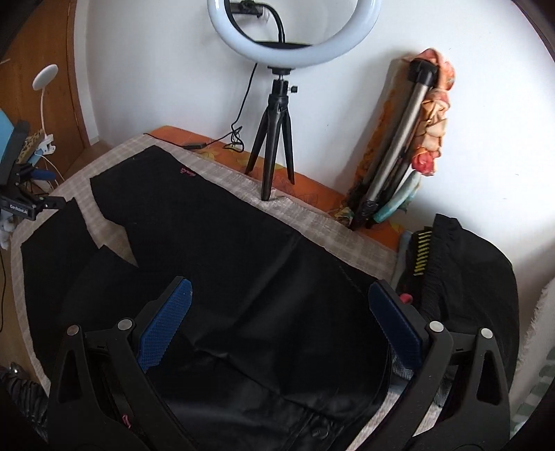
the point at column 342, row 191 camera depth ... 41 cm
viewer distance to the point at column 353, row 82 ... 27 cm
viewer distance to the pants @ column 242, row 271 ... 27 cm
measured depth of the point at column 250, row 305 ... 24 cm
